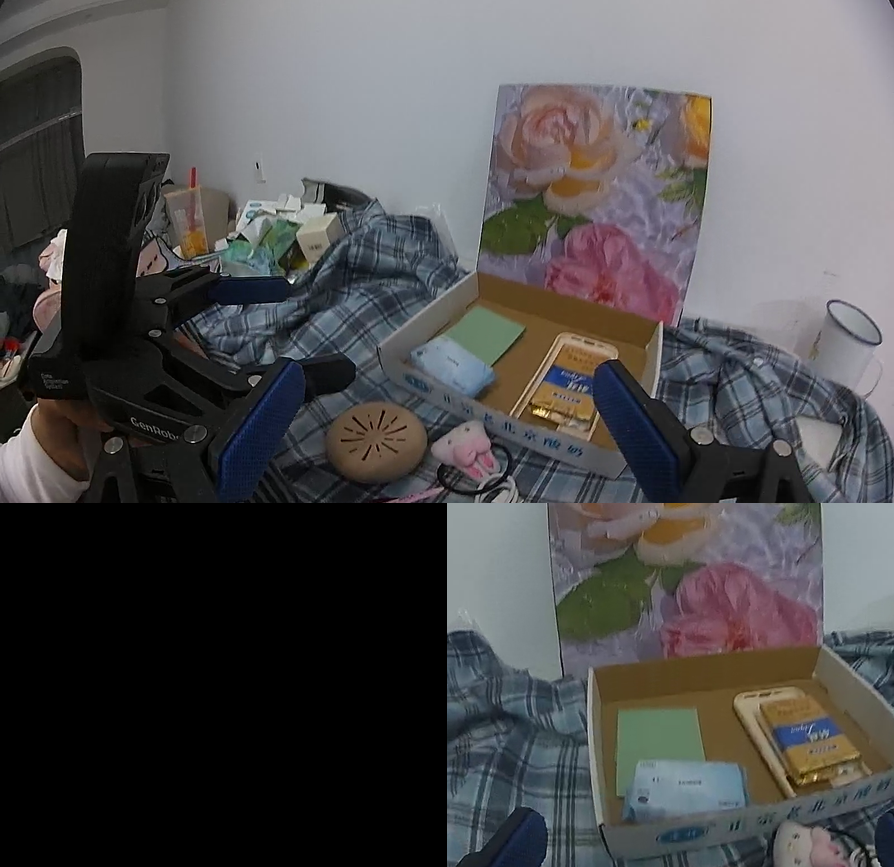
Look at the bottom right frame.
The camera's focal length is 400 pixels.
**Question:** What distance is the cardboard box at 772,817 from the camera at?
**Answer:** 23.2 centimetres

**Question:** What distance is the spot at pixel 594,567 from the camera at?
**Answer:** 38.9 centimetres

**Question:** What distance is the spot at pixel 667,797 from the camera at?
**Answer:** 24.4 centimetres

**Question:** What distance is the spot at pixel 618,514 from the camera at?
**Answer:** 37.5 centimetres

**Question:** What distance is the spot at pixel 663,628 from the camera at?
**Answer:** 41.3 centimetres

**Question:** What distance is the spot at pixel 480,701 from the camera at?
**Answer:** 34.9 centimetres

